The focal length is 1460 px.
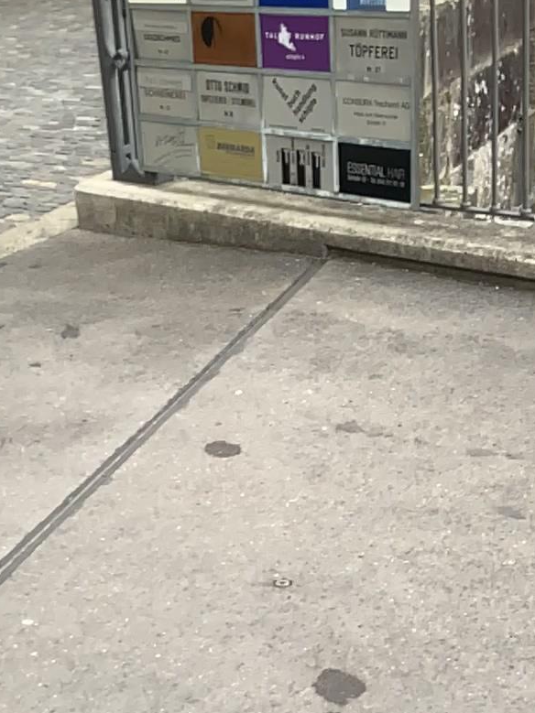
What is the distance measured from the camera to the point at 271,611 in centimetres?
277

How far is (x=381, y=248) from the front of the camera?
5087mm

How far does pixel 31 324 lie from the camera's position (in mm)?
4664

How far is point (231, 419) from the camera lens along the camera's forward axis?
3724mm

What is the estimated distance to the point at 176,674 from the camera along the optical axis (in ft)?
8.45

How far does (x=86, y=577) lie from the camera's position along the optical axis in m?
2.94

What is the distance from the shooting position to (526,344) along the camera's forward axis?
4.17 metres
